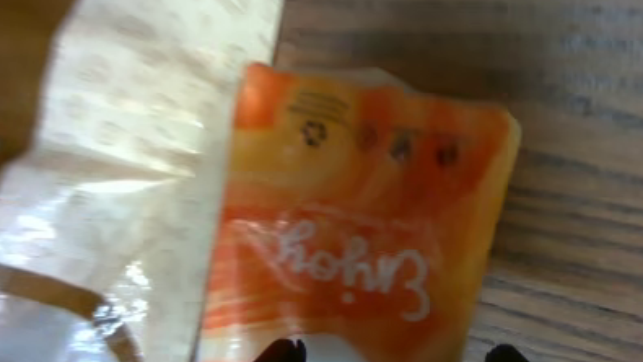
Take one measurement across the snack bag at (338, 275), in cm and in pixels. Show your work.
Physical span: about 4.9 cm
Opposite edges: (215, 251), (474, 302)
Span in the image = sqrt((474 - 215)^2 + (302 - 251)^2) = 264 px
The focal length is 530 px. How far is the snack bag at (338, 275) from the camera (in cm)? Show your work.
Distance from the camera = focal length * physical span / span in the image = 530 * 4.9 / 264 = 9.8 cm
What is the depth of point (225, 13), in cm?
11.6
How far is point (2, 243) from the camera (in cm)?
10.6
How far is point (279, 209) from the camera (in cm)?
9.6
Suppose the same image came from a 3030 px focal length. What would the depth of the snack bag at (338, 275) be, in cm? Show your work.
Distance from the camera = focal length * physical span / span in the image = 3030 * 4.9 / 264 = 56.2 cm
